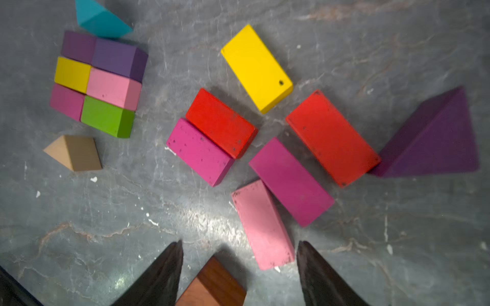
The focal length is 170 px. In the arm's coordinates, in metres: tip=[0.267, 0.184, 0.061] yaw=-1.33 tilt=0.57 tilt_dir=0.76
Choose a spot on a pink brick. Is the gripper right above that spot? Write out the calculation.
Pink brick: at (262, 225)
Spot straight below the gripper: (257, 223)
Offset right in the image ≈ 0.005 m
Offset up in the image ≈ -0.001 m
Image right, in the arm's axes = (cos(yaw), sin(yaw)) = (cos(-1.33), sin(-1.33)) = (0.238, -0.971)
Image up, in the arm's axes = (-sin(yaw), cos(yaw)) = (0.971, 0.238)
Move = offset right × image right + offset up × image up = 0.005 × (0.238, -0.971) + (-0.001) × (0.971, 0.238) = (0.000, -0.005) m
Goal = tip + move = (0.267, 0.184) + (0.000, -0.005) = (0.267, 0.179) m
Distance to move = √(0.000² + (-0.005)²) = 0.005 m
Lined up (within 0.02 m)? 0.005 < 0.02, so yes
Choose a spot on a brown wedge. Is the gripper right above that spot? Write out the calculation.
Brown wedge: at (212, 286)
Spot straight below the gripper: (257, 223)
Offset right in the image ≈ -0.033 m
Offset up in the image ≈ -0.047 m
Image right, in the arm's axes = (cos(yaw), sin(yaw)) = (cos(-1.33), sin(-1.33)) = (0.238, -0.971)
Image up, in the arm's axes = (-sin(yaw), cos(yaw)) = (0.971, 0.238)
Move = offset right × image right + offset up × image up = -0.033 × (0.238, -0.971) + (-0.047) × (0.971, 0.238) = (-0.053, 0.021) m
Goal = tip + move = (0.267, 0.184) + (-0.053, 0.021) = (0.214, 0.205) m
Distance to move = √((-0.053)² + 0.021²) = 0.057 m
Lined up (within 0.02 m)? 0.057 ≥ 0.02, so no
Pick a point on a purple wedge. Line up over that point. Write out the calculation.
Purple wedge: at (434, 143)
Spot straight below the gripper: (257, 223)
Offset right in the image ≈ 0.100 m
Offset up in the image ≈ 0.056 m
Image right, in the arm's axes = (cos(yaw), sin(yaw)) = (cos(-1.33), sin(-1.33)) = (0.238, -0.971)
Image up, in the arm's axes = (-sin(yaw), cos(yaw)) = (0.971, 0.238)
Move = offset right × image right + offset up × image up = 0.100 × (0.238, -0.971) + 0.056 × (0.971, 0.238) = (0.078, -0.084) m
Goal = tip + move = (0.267, 0.184) + (0.078, -0.084) = (0.345, 0.100) m
Distance to move = √(0.078² + (-0.084)²) = 0.115 m
Lined up to begin with (within 0.02 m)? 0.115 ≥ 0.02, so no
